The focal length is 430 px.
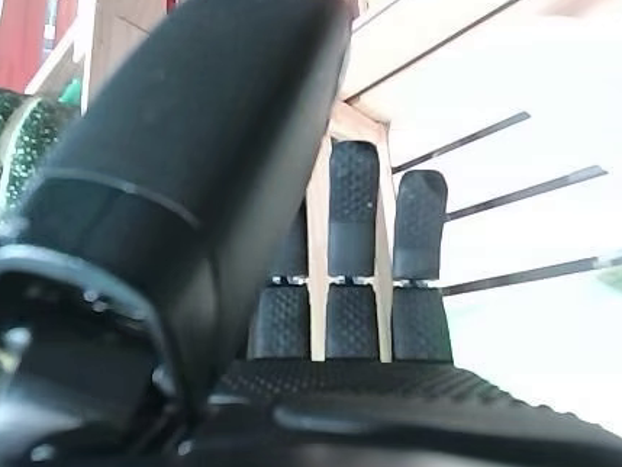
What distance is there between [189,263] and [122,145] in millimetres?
16

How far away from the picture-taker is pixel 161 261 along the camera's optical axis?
0.155ft

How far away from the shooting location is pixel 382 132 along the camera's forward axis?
0.50 metres

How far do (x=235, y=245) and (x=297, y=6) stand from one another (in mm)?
42

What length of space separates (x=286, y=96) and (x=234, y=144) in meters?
0.01

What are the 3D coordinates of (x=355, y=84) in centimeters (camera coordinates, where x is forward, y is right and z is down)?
(45.6, 4.6, -15.4)

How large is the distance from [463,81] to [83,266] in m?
0.47

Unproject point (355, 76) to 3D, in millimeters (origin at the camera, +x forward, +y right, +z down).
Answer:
(443, 44, -159)

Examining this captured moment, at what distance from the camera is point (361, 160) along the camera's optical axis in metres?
0.12

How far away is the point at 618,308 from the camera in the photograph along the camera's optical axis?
0.34 m

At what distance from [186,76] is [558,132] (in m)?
0.41

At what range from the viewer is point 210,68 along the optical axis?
0.197 ft

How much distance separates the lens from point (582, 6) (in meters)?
0.38

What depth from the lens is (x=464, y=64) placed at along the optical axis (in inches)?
17.34

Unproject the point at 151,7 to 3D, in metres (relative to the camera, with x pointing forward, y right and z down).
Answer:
(0.384, -0.140, -0.197)

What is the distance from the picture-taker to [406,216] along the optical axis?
124 millimetres

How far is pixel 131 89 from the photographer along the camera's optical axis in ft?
0.18
